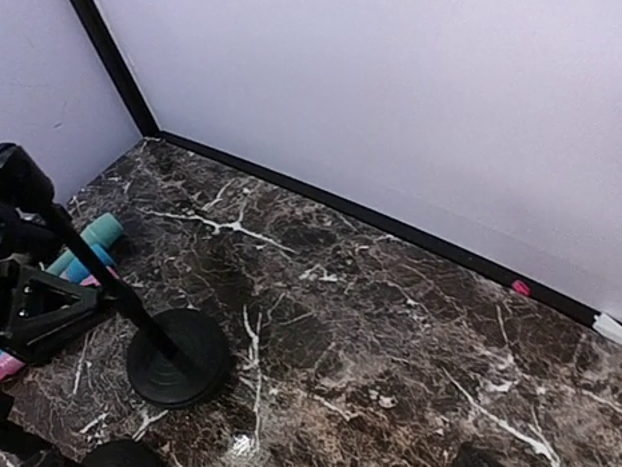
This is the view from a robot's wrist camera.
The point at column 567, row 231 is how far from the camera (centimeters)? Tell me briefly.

Around 38.2 cm.

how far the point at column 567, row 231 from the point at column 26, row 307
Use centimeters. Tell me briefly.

Around 47.5 cm.

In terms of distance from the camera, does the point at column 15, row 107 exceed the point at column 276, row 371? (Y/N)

Y.

